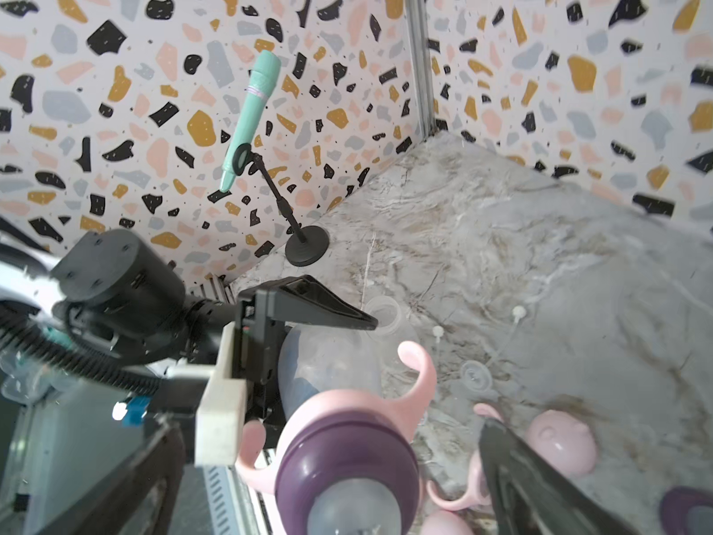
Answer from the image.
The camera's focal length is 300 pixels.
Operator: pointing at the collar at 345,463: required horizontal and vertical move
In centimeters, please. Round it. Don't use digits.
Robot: right: zero centimetres, then down: three centimetres
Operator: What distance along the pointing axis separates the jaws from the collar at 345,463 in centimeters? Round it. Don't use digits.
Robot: one centimetre
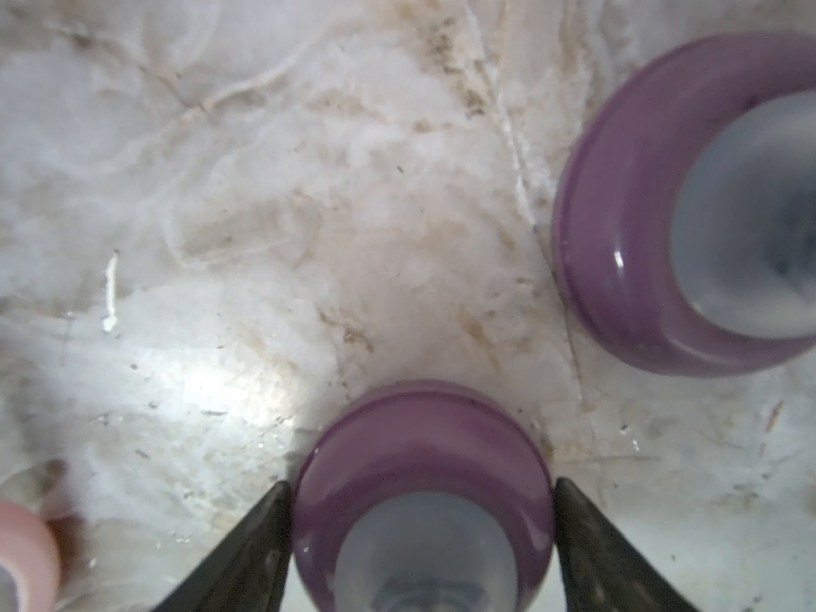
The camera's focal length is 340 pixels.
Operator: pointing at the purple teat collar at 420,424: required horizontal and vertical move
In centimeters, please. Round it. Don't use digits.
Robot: left: zero centimetres, then up: three centimetres
